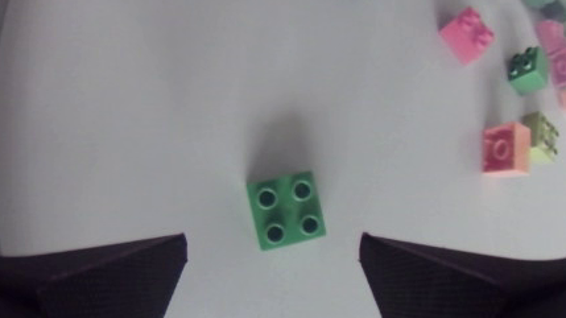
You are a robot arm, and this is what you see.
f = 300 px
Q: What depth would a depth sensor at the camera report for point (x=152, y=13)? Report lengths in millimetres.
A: Approx. 155 mm.
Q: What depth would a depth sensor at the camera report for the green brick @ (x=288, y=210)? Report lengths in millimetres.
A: Approx. 134 mm.
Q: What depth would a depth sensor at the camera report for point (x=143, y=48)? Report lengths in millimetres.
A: Approx. 152 mm.
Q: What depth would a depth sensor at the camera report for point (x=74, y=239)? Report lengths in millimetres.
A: Approx. 135 mm.
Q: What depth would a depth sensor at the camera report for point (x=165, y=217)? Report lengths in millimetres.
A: Approx. 145 mm.
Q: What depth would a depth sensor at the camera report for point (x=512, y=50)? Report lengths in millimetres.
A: Approx. 194 mm.
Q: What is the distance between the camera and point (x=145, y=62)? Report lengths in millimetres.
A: Approx. 152 mm.
